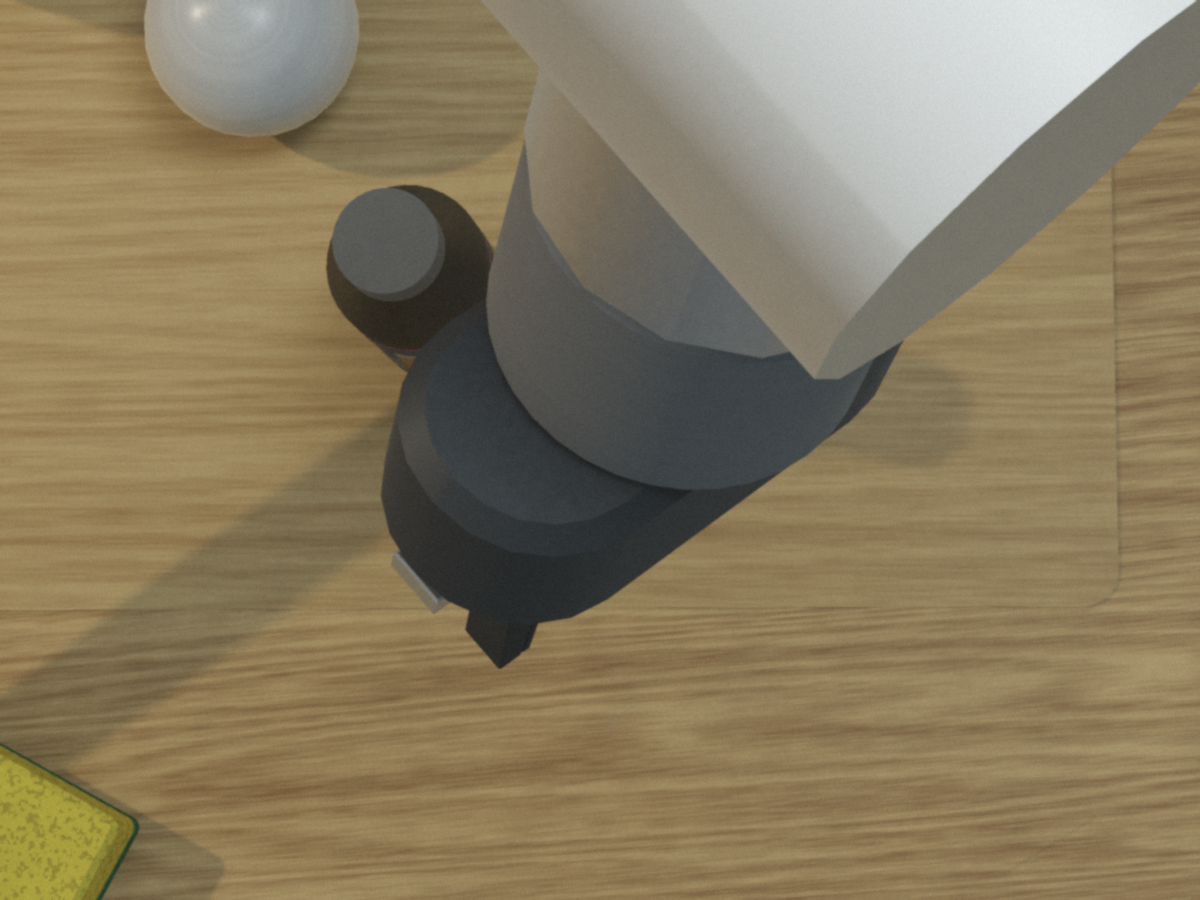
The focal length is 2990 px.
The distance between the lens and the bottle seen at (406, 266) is 83.2 cm.
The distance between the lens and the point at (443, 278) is 85.0 cm.
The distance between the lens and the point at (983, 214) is 42.1 cm.
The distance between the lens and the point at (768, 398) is 50.7 cm.
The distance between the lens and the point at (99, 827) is 91.3 cm.
